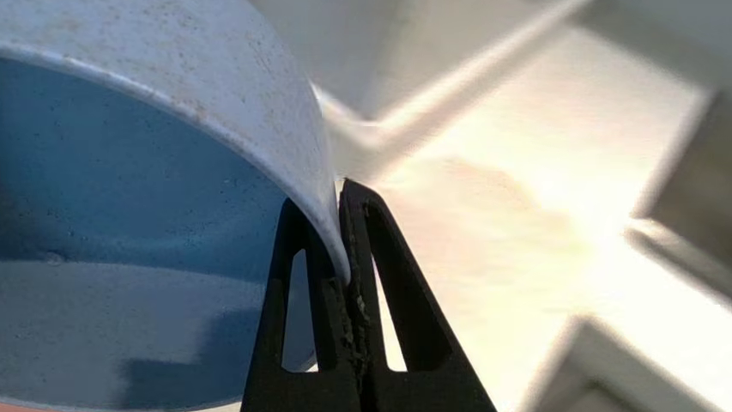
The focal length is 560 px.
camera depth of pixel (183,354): 6in.
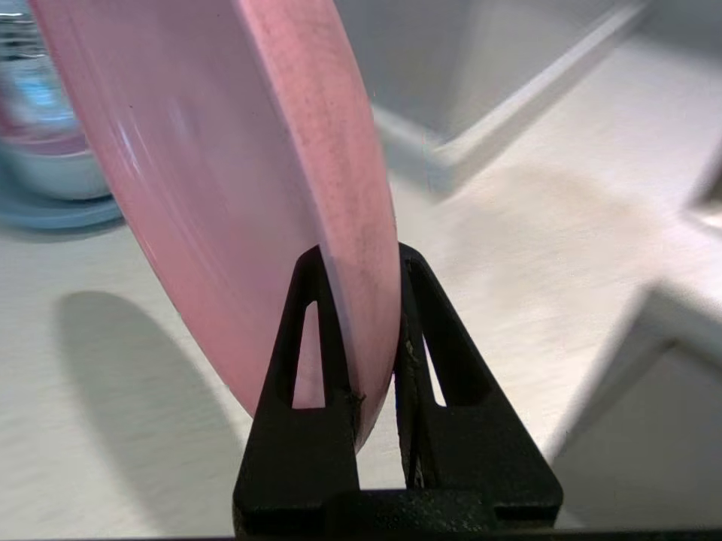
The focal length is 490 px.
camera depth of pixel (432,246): 16in.
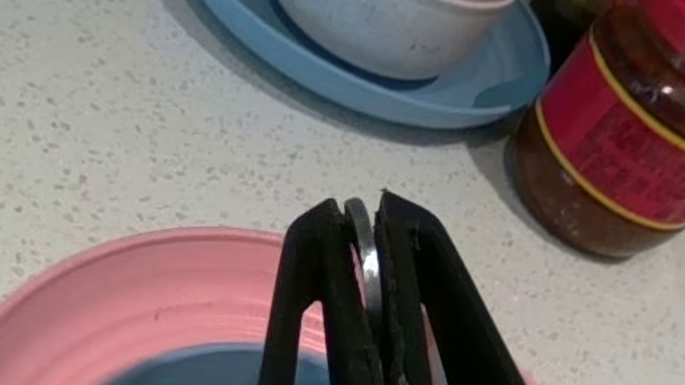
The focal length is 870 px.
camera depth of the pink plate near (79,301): 9in.
